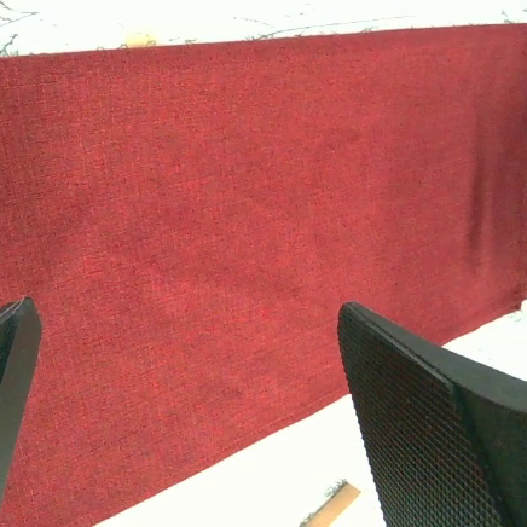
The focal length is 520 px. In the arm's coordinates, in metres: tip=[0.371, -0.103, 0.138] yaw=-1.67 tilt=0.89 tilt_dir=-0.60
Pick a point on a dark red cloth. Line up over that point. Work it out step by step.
Dark red cloth: at (206, 189)
Going straight down, the gripper lands at: (58, 254)
Gap right in the image ~ 0.083 m
Gap up in the image ~ 0.031 m
Image right, in the arm's axes = (cos(yaw), sin(yaw)) = (cos(-1.67), sin(-1.67)) = (-0.099, -0.995)
Image up, in the arm's axes = (-sin(yaw), cos(yaw)) = (0.995, -0.099)
Move = gap right * image right + gap up * image up = 0.083 * (-0.099, -0.995) + 0.031 * (0.995, -0.099) = (0.023, -0.086) m
Target = tip + move = (0.371, -0.103) + (0.023, -0.086) = (0.394, -0.189) m
Distance to move = sqrt(0.023**2 + (-0.086)**2) = 0.089 m
Lined up before the move (within 0.02 m)? 0.089 >= 0.02, so no
